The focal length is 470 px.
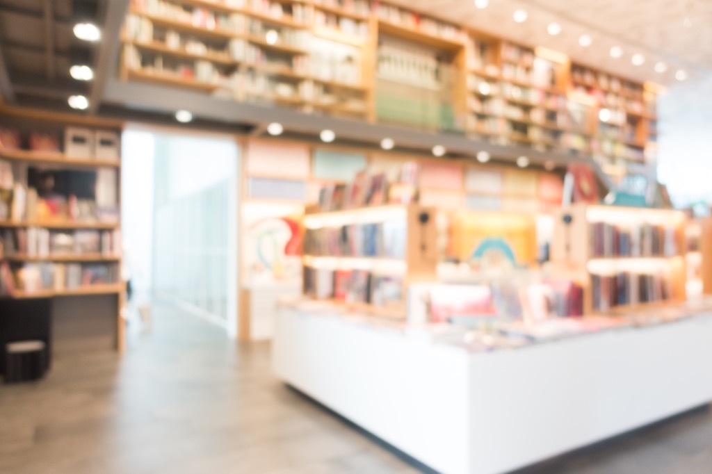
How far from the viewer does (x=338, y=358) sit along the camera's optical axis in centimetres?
340

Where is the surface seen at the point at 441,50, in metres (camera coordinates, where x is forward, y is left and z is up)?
(9.05, -1.65, 3.59)

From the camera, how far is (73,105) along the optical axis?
543cm

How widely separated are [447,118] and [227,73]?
352 cm

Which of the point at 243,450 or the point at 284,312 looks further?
the point at 284,312

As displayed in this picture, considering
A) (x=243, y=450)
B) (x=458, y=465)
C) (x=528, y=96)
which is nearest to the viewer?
(x=458, y=465)

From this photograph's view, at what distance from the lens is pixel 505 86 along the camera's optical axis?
362 inches

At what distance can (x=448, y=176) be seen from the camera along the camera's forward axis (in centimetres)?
861

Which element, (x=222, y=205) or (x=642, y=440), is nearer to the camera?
(x=642, y=440)

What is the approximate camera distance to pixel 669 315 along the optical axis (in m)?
3.39

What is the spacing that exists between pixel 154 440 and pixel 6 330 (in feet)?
8.56

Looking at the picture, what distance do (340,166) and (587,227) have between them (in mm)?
4704

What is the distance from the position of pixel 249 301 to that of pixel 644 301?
15.4 ft

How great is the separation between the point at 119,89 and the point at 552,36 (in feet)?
25.4

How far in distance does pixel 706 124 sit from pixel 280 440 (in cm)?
1604

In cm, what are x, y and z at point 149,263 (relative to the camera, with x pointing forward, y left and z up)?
(1287, 563, -71)

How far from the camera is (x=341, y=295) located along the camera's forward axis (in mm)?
4078

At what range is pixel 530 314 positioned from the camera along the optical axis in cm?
312

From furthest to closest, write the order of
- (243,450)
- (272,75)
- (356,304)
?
(272,75) > (356,304) > (243,450)

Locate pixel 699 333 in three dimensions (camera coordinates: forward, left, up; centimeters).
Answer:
(355, -259, -73)

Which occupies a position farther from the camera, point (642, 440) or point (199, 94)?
point (199, 94)

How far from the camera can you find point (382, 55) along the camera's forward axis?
7750 mm

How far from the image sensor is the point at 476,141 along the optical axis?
784cm
